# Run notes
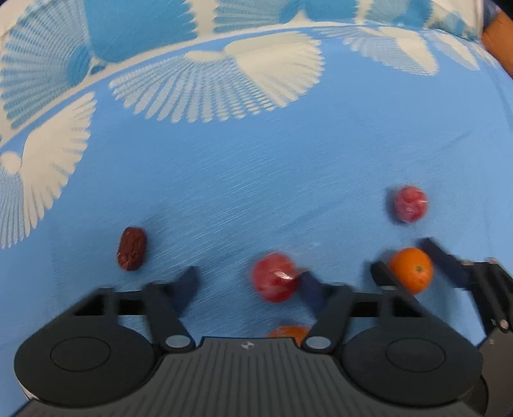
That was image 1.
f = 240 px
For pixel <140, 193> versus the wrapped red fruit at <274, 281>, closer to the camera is the wrapped red fruit at <274, 281>.
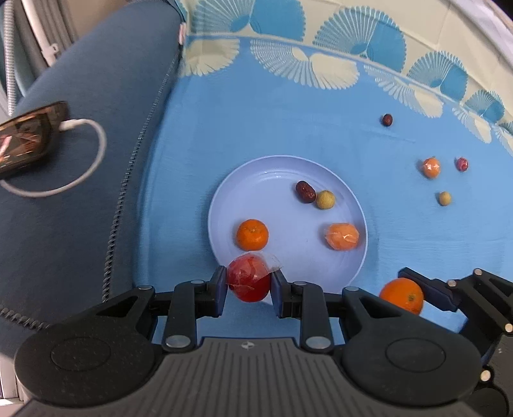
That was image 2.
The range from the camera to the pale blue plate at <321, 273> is 27.0 cm.
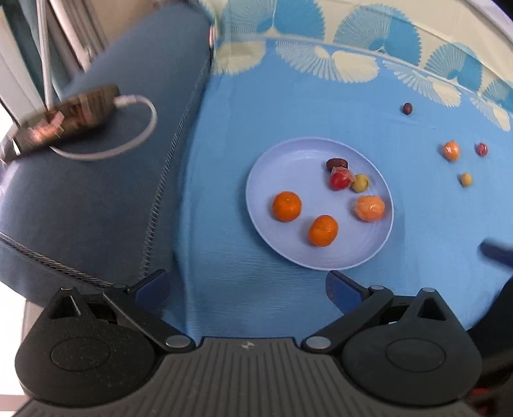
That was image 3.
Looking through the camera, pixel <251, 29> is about 45.8 cm away.
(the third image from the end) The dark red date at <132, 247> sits 15.1 cm from the camera.
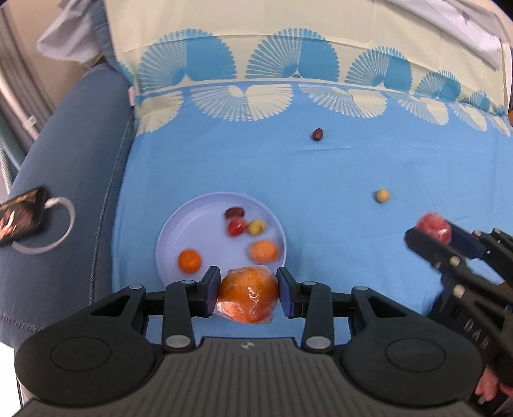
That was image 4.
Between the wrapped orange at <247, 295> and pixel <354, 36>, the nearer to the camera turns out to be the wrapped orange at <247, 295>.
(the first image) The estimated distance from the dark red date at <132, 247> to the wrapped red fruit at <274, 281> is 9.9 cm.
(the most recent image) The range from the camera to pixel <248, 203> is 39.4 cm.
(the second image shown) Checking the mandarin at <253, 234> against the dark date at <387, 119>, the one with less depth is the mandarin.
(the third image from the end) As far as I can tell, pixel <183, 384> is 4.4 cm from the camera.
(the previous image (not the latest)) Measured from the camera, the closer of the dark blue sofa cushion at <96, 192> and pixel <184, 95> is the dark blue sofa cushion at <96, 192>.
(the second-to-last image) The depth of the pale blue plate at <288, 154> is 33.4 cm.
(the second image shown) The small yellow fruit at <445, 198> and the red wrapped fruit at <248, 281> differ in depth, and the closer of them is the red wrapped fruit.
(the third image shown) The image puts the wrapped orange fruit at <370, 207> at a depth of 27.5 cm.
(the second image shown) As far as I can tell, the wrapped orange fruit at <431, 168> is 34.2 cm from the camera.
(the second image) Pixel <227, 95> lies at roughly 40.2 cm from the camera.
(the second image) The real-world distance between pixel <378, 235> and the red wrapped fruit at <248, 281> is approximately 24.8 cm.
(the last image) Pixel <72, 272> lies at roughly 25.7 cm from the camera.
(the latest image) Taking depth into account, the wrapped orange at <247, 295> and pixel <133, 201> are 36.9 cm apart.
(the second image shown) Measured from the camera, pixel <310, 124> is 38.4 cm away.
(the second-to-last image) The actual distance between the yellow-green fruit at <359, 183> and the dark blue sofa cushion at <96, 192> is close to 31.4 cm.
